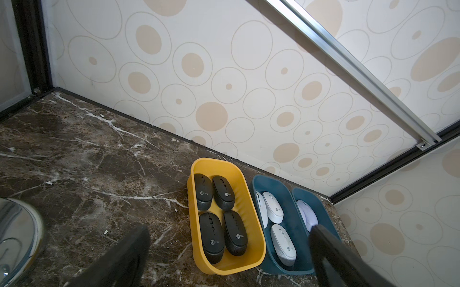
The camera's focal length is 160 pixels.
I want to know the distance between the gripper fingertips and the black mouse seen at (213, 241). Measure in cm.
28.3 centimeters

